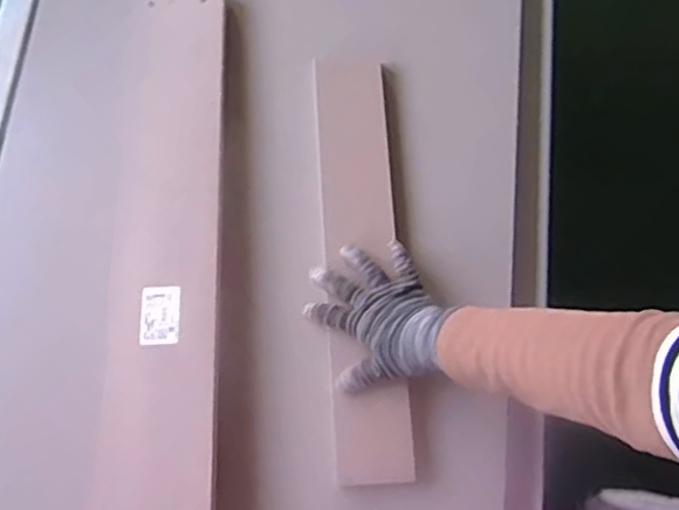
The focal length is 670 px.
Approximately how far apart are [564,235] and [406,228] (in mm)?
1116

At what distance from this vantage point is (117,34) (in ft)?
2.892

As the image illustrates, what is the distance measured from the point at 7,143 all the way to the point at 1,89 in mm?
77

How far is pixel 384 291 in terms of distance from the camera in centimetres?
68.4

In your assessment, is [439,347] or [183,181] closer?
[439,347]

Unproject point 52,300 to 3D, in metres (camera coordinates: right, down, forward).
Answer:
(-0.329, 0.052, 0.768)

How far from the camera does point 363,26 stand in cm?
132.1

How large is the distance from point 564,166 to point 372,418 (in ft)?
4.035

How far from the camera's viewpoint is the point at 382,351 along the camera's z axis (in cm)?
65.6

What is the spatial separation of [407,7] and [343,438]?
3.047ft

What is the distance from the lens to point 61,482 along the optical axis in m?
0.692

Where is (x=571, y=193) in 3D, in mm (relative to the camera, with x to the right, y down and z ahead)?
(586, -155, 1691)

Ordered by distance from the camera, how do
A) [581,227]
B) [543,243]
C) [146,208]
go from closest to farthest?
1. [543,243]
2. [146,208]
3. [581,227]

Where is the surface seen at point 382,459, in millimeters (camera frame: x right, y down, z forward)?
(43, 204, 669)

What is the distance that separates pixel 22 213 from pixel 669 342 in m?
0.684

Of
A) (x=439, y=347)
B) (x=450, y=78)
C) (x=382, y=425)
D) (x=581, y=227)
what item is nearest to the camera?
(x=439, y=347)

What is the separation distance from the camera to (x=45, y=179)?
800 millimetres

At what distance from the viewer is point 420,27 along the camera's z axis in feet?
4.292

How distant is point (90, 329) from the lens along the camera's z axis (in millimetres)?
772

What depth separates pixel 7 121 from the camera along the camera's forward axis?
2.643ft

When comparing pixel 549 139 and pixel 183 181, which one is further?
pixel 183 181

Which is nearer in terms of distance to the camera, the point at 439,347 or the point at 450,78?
the point at 439,347

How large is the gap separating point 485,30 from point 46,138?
842 millimetres
